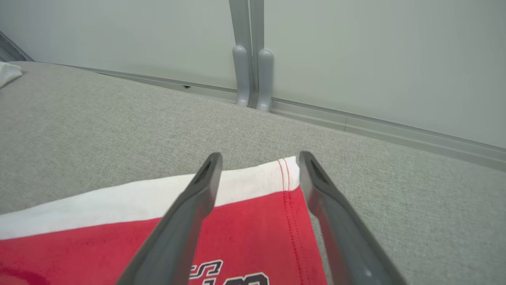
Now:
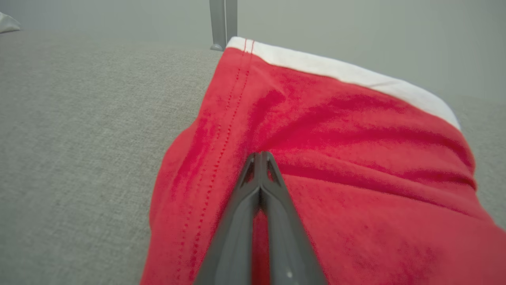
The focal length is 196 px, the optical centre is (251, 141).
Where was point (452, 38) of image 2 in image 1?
out of view
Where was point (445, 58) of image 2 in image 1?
out of view
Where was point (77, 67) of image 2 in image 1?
[52, 193]
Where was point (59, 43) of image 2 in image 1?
[38, 127]
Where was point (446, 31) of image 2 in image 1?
out of view
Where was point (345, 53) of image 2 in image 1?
[388, 73]
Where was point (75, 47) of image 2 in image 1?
[54, 138]
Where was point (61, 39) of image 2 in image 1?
[40, 117]
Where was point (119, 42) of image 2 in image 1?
[100, 128]
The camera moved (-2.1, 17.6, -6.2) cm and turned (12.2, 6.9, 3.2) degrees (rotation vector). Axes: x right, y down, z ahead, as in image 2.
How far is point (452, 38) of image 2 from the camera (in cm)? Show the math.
In image 1: out of view, so can't triangulate
Depth by eye ≈ 46.0 cm
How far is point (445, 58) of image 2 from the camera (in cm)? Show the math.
In image 1: out of view, so can't triangulate
Depth by eye ≈ 49.6 cm
